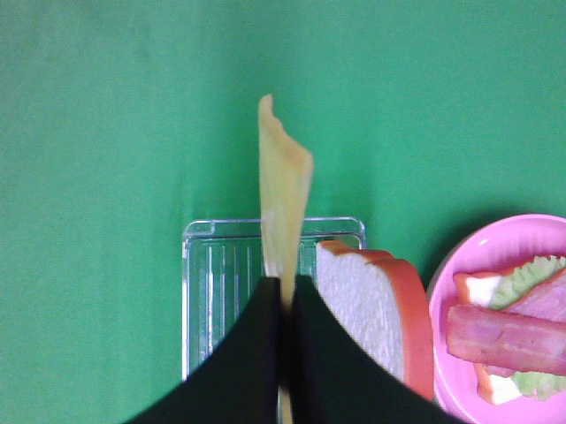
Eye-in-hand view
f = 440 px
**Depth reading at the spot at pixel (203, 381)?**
about 2.8 in

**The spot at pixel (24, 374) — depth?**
about 13.0 in

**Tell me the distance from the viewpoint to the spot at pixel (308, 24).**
about 15.2 in

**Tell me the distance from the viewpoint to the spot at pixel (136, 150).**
about 13.9 in

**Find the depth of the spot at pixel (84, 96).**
about 13.8 in

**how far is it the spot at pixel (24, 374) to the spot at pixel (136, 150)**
about 7.4 in

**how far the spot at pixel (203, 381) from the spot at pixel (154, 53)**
about 13.3 in

